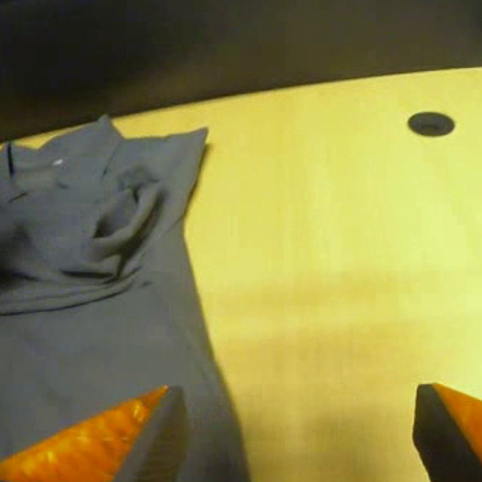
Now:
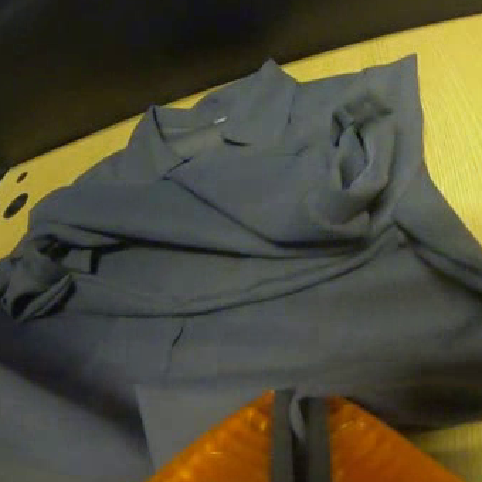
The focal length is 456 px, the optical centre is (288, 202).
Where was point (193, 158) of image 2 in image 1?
[28, 192]
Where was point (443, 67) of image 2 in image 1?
[236, 136]
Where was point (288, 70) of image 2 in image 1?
[120, 124]
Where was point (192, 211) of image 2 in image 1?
[13, 241]
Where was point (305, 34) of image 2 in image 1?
[140, 94]
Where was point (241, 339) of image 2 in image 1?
[30, 339]
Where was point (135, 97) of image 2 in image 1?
out of view
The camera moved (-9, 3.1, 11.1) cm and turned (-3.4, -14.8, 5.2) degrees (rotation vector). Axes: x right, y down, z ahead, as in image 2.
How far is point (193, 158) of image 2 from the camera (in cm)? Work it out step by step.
Same point in image 1: (28, 192)
Lens distortion: too large to triangulate
Depth ≈ 46.5 cm
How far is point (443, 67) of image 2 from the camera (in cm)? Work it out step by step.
Same point in image 1: (236, 136)
Lens distortion: too large to triangulate
Depth ≈ 42.6 cm
